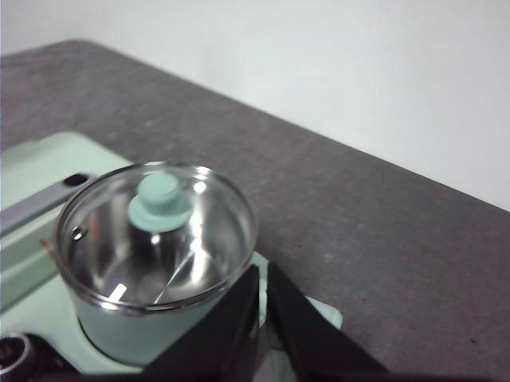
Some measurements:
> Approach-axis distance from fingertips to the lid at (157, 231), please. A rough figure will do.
About 14 centimetres
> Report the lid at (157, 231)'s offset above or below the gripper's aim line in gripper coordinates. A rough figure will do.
Down 6 centimetres
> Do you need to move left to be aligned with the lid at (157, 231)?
Yes
